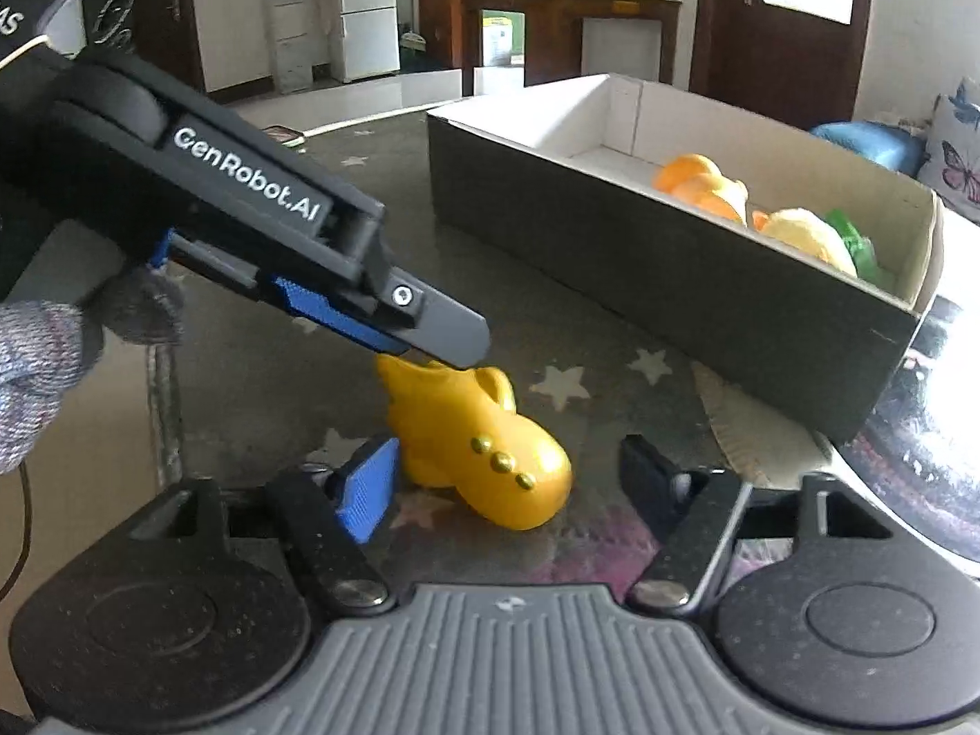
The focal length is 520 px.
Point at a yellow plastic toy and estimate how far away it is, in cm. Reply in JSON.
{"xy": [462, 434], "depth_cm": 13.5}
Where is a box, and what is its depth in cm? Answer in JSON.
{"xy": [547, 172], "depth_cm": 23.2}
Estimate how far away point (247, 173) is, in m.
0.087
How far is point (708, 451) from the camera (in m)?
0.184
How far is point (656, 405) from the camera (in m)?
0.203
